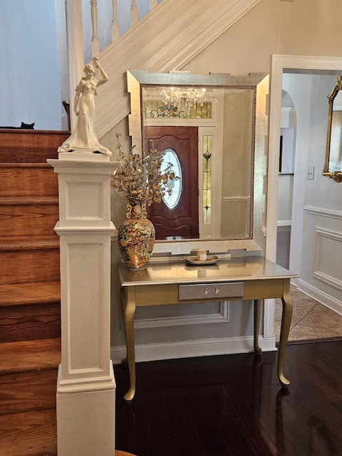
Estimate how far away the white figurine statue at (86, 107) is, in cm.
119.4
